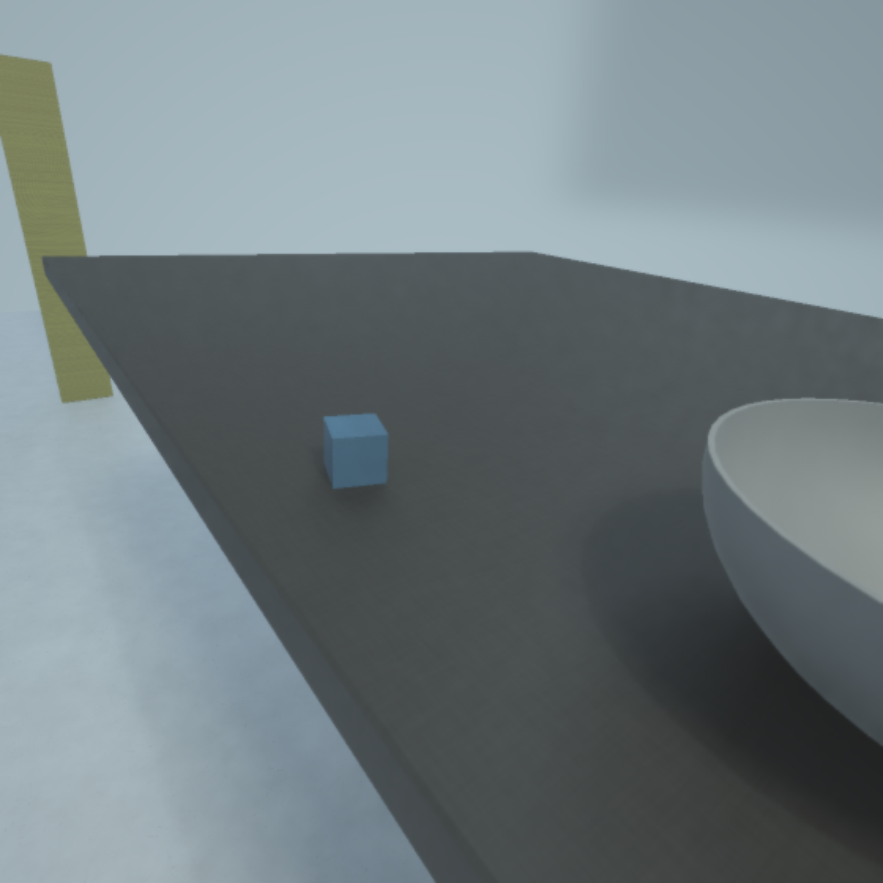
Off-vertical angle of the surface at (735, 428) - 5°
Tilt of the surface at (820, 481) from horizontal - 56°
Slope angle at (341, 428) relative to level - 0°
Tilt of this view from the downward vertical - 65°
